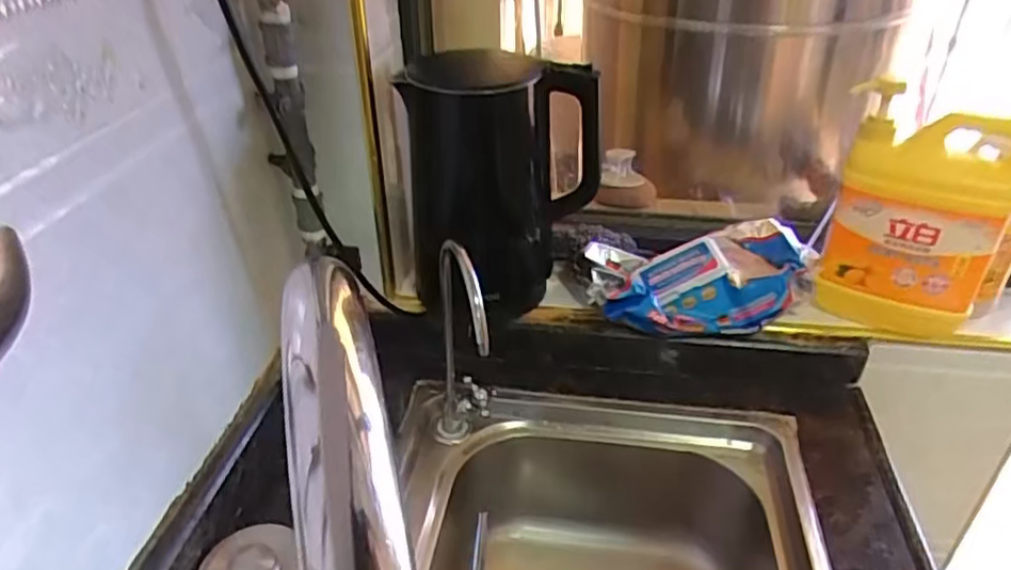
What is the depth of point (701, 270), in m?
0.747
